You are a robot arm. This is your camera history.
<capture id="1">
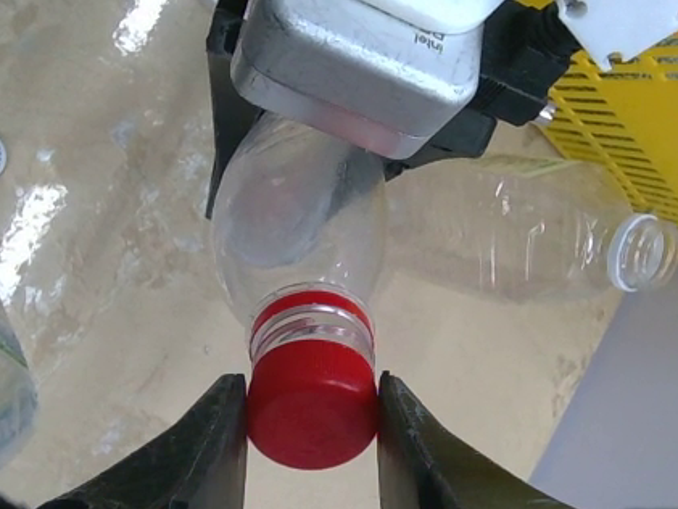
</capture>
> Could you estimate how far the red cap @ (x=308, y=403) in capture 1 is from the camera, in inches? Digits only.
5.3
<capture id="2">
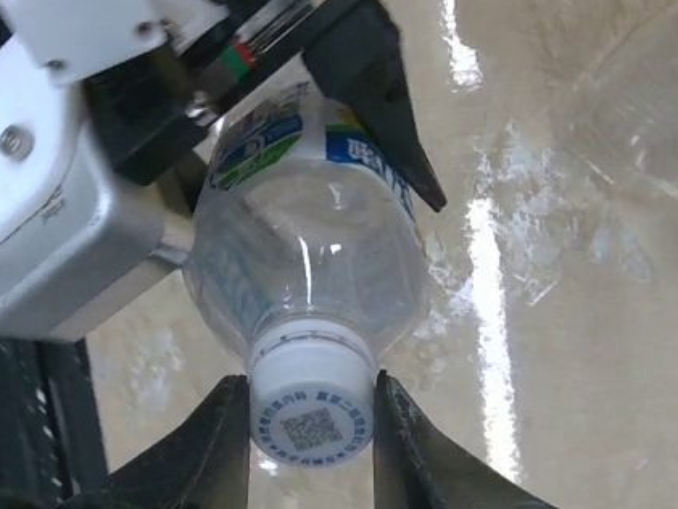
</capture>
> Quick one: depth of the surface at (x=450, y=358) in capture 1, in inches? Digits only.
23.1
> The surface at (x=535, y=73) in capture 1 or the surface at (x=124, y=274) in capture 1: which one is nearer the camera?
surface at (x=535, y=73) in capture 1
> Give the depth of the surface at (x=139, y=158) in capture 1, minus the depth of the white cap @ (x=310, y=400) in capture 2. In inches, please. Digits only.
10.3
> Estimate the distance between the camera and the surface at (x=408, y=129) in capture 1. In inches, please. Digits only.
4.9
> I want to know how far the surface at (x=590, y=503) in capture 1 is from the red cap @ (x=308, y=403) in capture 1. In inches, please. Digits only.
24.4
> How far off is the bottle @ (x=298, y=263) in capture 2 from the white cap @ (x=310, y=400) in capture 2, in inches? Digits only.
1.7
